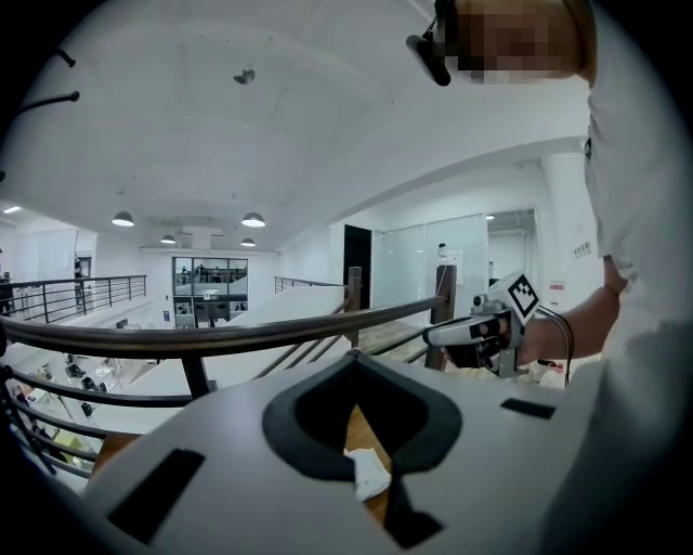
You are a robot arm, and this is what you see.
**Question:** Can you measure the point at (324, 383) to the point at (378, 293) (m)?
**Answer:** ~4.46 m

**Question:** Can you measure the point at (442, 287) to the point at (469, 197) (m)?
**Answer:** ~2.56 m

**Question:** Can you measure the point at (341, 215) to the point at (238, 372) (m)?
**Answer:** ~2.74 m

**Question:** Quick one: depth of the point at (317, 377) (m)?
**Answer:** ~0.08 m

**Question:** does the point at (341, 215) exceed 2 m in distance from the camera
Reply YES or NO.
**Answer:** YES

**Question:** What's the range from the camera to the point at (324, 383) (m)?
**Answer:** ~0.08 m

